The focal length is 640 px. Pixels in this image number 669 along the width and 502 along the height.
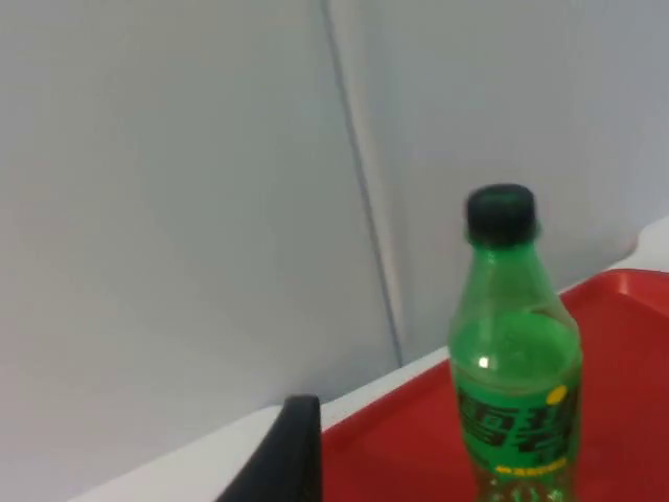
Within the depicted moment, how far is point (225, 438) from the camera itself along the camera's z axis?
20.59 inches

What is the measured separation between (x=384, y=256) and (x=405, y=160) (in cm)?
8.3

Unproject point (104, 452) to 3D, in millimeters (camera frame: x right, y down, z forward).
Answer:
(-180, 146, 497)

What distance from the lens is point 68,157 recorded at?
1.277 ft

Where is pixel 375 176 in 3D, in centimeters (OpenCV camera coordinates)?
(2.9, -6.6, 49.0)

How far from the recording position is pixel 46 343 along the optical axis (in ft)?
1.44

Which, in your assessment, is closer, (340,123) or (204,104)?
(204,104)

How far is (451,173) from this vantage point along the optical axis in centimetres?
52.0

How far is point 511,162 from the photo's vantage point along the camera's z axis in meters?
0.54

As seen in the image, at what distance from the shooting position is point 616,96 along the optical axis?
22.06 inches

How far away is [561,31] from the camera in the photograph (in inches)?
19.81

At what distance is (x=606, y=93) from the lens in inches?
21.78

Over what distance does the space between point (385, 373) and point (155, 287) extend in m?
0.24

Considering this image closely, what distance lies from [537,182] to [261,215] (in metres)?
0.26

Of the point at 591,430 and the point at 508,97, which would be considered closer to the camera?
the point at 591,430

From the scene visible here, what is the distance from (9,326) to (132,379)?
95mm

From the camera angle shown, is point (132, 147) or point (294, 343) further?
point (294, 343)
